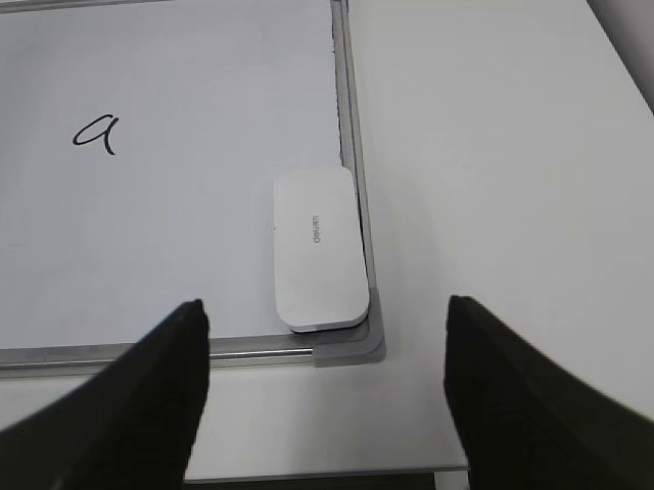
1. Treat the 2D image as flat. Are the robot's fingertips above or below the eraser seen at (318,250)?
below
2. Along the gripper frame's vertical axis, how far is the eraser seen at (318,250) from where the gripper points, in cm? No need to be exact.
down by 9cm
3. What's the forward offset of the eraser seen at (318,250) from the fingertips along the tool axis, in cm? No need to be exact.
22cm
